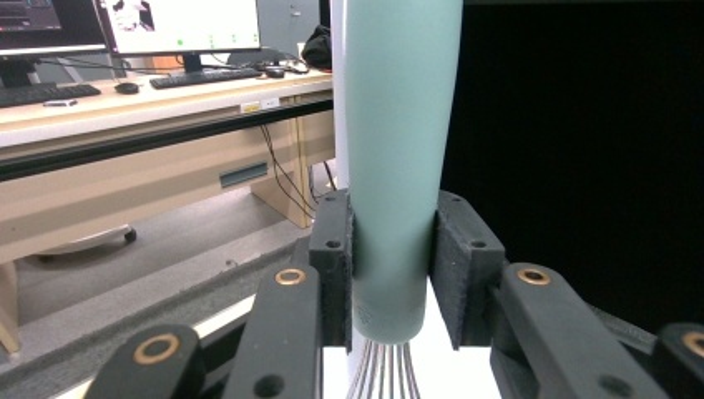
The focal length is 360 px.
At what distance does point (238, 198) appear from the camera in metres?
2.12

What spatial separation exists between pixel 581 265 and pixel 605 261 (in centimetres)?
4.9

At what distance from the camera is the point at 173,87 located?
1388 mm

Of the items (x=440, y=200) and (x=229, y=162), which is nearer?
(x=440, y=200)

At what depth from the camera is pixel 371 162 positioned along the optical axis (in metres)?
0.09

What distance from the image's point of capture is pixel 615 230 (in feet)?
2.46

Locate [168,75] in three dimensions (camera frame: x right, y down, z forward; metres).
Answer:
(-0.822, -0.555, 1.602)

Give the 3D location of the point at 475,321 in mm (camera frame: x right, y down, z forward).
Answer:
(28, 28, 83)

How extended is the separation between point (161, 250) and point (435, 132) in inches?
73.63

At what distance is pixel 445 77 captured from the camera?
82 millimetres

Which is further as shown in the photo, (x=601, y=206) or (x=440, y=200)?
(x=601, y=206)

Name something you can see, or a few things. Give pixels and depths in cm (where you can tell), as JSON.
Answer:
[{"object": "pale green handle", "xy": [399, 158], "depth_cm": 8.6}, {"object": "wires", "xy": [381, 373]}]

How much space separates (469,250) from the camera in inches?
3.08

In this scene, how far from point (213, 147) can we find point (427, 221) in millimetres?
1433

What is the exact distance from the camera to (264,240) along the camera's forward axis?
1.76 metres

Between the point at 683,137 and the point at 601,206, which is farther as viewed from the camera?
the point at 601,206

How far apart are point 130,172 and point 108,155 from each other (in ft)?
1.27

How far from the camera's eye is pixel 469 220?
0.297ft
